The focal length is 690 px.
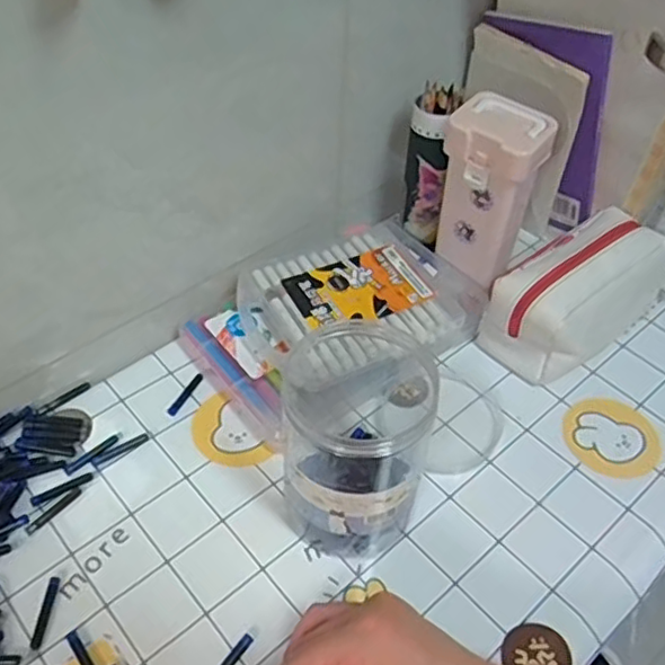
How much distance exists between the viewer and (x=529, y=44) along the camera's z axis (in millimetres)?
652

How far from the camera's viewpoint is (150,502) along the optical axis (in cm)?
52.9

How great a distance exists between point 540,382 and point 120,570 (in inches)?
15.25

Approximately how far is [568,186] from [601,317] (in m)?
0.160

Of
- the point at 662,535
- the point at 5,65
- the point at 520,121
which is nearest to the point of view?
the point at 5,65

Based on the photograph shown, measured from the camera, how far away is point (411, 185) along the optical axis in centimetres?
69.7

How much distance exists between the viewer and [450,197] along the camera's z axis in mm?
657

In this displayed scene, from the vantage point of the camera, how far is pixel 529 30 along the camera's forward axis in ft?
2.128

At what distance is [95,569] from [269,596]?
0.126 m

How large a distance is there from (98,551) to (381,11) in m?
0.492

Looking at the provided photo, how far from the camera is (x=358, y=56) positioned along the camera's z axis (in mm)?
605

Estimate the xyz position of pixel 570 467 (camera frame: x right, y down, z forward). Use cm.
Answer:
(19.7, 11.1, 56.7)

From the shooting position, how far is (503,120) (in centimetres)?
59.1

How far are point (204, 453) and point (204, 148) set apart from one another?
9.74 inches

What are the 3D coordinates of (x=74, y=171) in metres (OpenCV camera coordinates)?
(-0.177, -0.110, 0.472)

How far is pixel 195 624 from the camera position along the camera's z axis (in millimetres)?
468

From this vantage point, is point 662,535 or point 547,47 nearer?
point 662,535

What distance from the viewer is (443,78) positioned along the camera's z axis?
0.681 meters

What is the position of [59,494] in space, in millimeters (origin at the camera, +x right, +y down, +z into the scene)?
(-209, 124, 526)

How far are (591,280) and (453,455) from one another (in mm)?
198

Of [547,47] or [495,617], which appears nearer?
[495,617]

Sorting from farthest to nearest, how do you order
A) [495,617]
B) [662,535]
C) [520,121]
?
[520,121] → [662,535] → [495,617]
